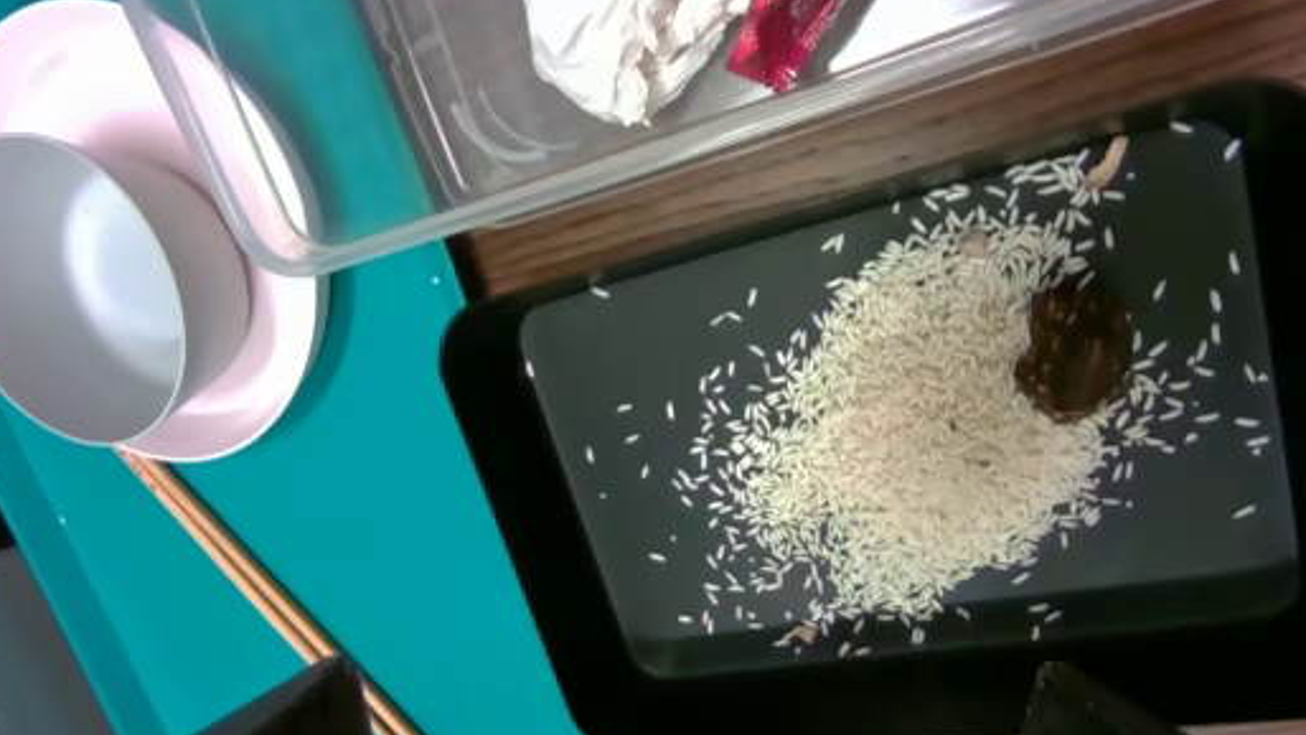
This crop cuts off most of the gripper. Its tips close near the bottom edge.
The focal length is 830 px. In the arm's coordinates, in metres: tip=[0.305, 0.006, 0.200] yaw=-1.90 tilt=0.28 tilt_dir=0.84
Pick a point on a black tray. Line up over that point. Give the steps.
Black tray: pixel (1233, 619)
Going straight down, the gripper lands at: (847, 321)
Offset right in the image ≈ 0.137 m
Offset up in the image ≈ -0.095 m
Image right, in the arm's axes = (cos(yaw), sin(yaw)) = (cos(-1.90), sin(-1.90)) = (-0.323, -0.946)
Image up, in the arm's axes = (-sin(yaw), cos(yaw)) = (0.946, -0.323)
Move = offset right × image right + offset up × image up = 0.137 × (-0.323, -0.946) + (-0.095) × (0.946, -0.323) = (-0.134, -0.099) m
Goal = tip + move = (0.305, 0.006) + (-0.134, -0.099) = (0.171, -0.093) m
Length of the move = √((-0.134)² + (-0.099)²) = 0.167 m
Lined up already (within 0.02 m)? 0.167 ≥ 0.02, so no
